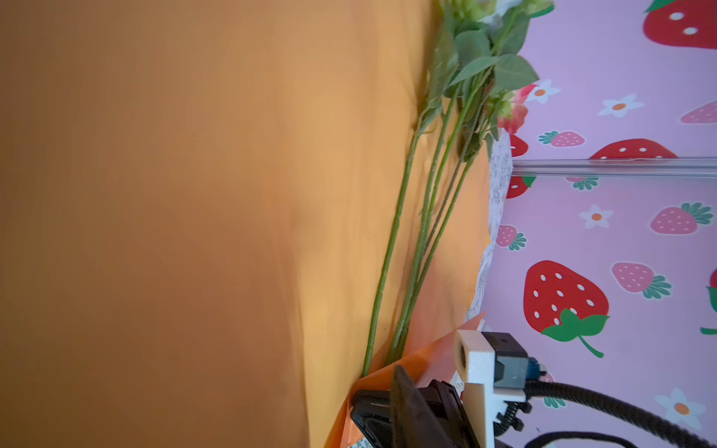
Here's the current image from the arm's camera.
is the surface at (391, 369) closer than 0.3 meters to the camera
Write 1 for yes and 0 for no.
1
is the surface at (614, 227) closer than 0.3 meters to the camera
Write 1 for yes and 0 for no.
0
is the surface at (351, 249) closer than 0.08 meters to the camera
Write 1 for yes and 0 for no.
0
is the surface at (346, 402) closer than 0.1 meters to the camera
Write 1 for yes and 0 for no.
0
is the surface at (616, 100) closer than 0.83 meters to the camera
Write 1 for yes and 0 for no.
1
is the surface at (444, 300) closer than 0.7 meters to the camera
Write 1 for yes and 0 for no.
1
